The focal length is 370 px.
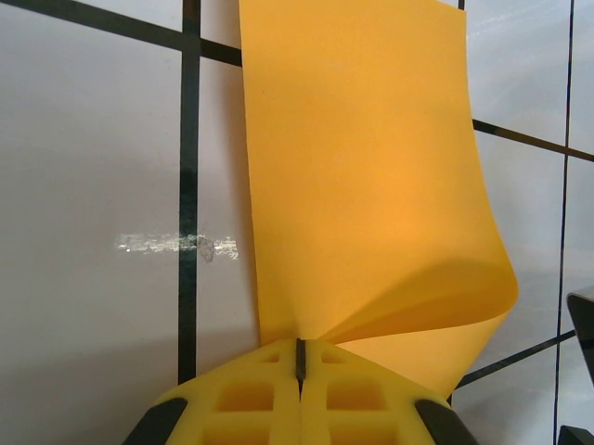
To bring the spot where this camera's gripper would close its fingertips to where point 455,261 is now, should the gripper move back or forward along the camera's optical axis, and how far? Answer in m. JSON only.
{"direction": "forward", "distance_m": 0.035}

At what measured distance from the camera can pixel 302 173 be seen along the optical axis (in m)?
0.093

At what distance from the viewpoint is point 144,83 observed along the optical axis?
0.073 meters

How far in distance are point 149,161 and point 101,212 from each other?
1.4 cm

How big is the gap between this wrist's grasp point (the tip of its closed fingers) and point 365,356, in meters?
0.023

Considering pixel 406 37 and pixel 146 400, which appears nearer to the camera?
pixel 146 400

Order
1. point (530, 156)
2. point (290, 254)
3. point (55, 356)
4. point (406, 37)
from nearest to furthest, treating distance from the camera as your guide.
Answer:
point (55, 356)
point (290, 254)
point (406, 37)
point (530, 156)

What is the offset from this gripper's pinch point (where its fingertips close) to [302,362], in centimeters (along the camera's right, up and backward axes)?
(0.0, 0.5, 1.6)

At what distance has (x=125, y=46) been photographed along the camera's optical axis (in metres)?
0.071

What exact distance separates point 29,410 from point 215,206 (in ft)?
0.166

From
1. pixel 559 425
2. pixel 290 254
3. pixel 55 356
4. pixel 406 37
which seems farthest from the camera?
pixel 559 425

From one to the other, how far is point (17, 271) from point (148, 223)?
0.023 metres

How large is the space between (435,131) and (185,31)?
8.4 centimetres

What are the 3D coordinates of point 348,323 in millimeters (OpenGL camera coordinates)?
(15, -27, -102)

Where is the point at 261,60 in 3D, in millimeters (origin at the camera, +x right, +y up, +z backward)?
(-8, 38, -86)

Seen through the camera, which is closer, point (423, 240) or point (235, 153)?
point (235, 153)

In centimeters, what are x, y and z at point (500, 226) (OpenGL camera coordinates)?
(8.7, -0.1, -15.4)

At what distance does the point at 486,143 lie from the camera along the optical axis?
146 millimetres

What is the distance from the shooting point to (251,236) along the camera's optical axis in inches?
3.46

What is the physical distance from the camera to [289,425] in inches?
2.25

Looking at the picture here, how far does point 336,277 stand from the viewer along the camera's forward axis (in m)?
0.100

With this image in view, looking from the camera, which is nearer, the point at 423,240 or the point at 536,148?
the point at 423,240

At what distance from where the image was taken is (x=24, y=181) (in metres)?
0.063

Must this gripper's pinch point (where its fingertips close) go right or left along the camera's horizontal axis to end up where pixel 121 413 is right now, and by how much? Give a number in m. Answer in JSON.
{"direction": "left", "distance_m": 0.036}

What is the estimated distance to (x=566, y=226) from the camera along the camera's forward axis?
194mm

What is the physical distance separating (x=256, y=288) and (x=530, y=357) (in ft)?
0.517
